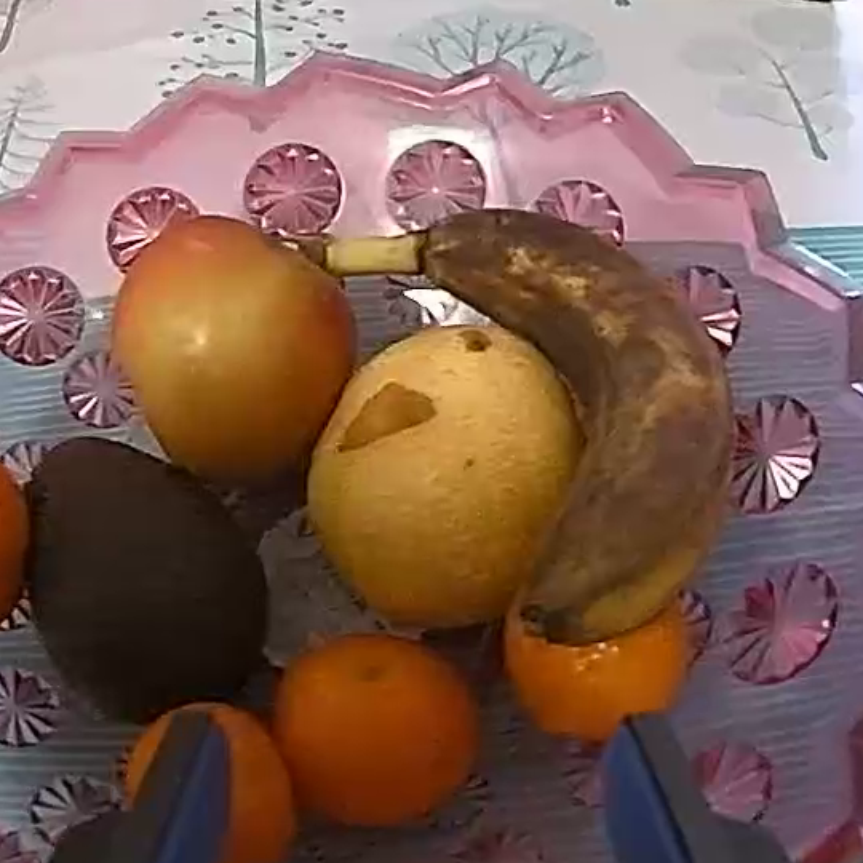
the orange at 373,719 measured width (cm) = 4.2
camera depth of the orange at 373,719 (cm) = 19.7
